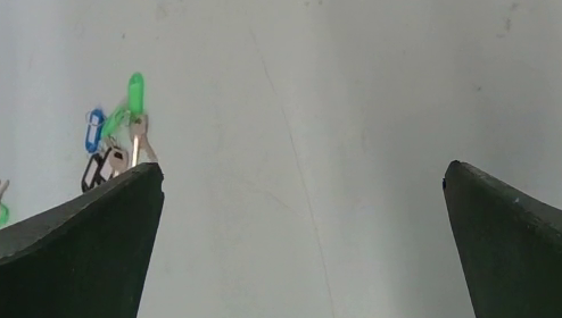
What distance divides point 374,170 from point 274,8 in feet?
0.52

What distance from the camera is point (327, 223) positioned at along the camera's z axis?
35.0 cm

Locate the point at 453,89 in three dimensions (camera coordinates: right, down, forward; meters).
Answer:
(0.107, -0.043, 0.295)

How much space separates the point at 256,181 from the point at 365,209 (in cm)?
9.9

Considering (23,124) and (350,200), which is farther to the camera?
(23,124)

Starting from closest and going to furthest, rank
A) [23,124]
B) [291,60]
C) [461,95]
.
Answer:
[461,95] → [291,60] → [23,124]

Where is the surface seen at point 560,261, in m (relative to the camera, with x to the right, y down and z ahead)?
(0.048, 0.018, 0.084)

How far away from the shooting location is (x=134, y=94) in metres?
0.49

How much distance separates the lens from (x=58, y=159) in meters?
0.58

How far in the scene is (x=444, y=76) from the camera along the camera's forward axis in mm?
298

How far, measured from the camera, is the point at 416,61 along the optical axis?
31.0 cm

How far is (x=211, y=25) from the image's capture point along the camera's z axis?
1.417 feet

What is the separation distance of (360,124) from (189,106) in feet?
0.59

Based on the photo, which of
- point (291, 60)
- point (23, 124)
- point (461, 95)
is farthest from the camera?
point (23, 124)

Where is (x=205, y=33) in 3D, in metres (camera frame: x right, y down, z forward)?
(-0.068, -0.113, 0.437)

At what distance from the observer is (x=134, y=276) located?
13.2 cm

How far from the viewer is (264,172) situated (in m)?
0.39

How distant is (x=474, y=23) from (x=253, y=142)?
0.626 ft

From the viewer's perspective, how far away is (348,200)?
1.115 ft

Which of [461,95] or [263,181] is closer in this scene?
[461,95]

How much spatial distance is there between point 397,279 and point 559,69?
159 mm

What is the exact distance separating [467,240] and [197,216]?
32.7cm

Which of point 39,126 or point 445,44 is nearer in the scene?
point 445,44
